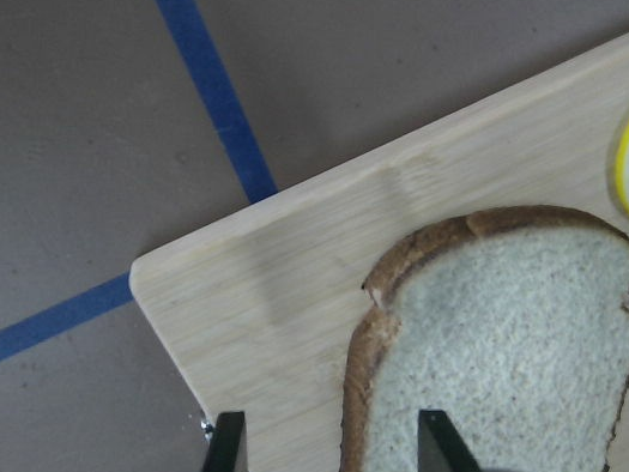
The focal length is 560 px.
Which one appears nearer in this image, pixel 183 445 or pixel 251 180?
pixel 251 180

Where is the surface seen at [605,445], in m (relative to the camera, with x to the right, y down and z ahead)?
(0.111, 0.080, 0.217)

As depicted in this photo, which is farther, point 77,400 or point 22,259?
point 77,400

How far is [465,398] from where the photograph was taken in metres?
0.20

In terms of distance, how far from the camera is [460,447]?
0.13 m

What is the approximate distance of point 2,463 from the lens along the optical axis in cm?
19.4

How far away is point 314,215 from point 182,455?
4.37 inches

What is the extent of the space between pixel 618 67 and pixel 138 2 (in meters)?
0.14

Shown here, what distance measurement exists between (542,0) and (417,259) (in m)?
0.09

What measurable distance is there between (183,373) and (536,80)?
0.477ft

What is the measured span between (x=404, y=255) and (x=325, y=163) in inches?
1.52

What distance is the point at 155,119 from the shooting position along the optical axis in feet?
0.54

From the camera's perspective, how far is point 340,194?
0.17m

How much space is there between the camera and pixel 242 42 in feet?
0.53

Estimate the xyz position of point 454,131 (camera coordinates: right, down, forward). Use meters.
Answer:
(0.042, -0.032, 0.171)

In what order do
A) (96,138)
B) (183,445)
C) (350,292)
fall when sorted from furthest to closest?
(183,445) → (350,292) → (96,138)

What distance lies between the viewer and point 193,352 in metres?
0.18

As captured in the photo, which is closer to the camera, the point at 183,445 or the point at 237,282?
the point at 237,282

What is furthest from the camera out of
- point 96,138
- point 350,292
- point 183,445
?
point 183,445

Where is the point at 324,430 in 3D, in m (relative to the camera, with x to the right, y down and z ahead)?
(0.003, 0.071, 0.201)

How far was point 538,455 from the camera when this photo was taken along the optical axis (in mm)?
212

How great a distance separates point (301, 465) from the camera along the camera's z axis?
0.20 m

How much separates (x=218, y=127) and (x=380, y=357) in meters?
0.09
